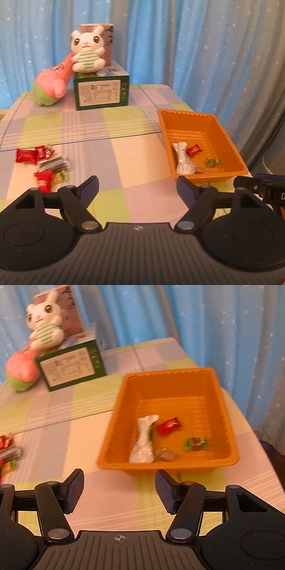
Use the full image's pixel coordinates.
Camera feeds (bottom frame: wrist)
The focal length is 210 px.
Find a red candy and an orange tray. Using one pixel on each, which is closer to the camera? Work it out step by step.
Red candy: at (169, 426), depth ≈ 40.7 cm
Orange tray: at (224, 410), depth ≈ 33.6 cm
Compare the depths: 33.6 < 40.7
Answer: orange tray
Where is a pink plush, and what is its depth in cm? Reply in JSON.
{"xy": [21, 370], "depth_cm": 65.9}
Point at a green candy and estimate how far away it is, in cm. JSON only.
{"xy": [196, 443], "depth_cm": 36.2}
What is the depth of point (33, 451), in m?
0.47
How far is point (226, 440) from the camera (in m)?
0.30
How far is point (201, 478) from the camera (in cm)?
32.3
